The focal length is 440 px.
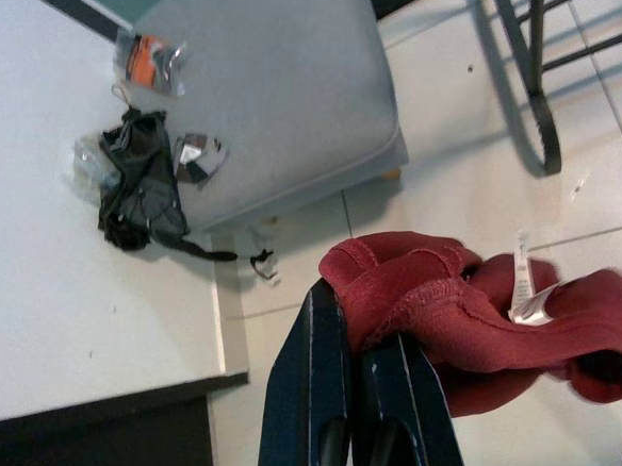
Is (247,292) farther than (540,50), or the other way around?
(247,292)

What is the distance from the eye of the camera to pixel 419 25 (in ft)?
3.45

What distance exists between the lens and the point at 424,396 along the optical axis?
0.07 meters

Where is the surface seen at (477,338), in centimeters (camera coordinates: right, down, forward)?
(3.3, 2.1, 8.6)

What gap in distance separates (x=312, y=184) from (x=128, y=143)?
389 mm

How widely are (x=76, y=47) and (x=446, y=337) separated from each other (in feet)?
3.60

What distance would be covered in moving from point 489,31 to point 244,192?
66.6cm

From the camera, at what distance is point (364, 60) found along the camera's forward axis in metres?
0.70

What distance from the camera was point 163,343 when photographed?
947 millimetres

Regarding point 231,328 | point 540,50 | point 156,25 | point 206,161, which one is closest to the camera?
point 540,50

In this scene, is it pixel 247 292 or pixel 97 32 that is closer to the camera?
pixel 97 32

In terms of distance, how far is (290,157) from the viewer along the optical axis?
733mm

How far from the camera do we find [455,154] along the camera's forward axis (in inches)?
37.64

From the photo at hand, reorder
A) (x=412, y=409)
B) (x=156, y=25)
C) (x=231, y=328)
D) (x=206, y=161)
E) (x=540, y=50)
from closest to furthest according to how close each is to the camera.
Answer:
1. (x=412, y=409)
2. (x=540, y=50)
3. (x=206, y=161)
4. (x=156, y=25)
5. (x=231, y=328)

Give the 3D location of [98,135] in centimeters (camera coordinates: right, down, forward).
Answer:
(-44.0, -20.2, 89.2)

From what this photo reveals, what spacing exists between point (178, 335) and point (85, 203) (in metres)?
0.35

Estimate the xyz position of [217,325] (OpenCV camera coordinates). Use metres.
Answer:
(-0.238, 0.233, 1.101)

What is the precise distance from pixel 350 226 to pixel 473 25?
54.4 cm

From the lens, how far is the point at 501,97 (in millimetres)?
921

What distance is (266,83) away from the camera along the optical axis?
772 mm

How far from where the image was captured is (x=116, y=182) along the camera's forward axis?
2.751 feet

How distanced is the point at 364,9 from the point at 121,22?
66.8 cm

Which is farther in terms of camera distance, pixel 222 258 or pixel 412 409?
pixel 222 258
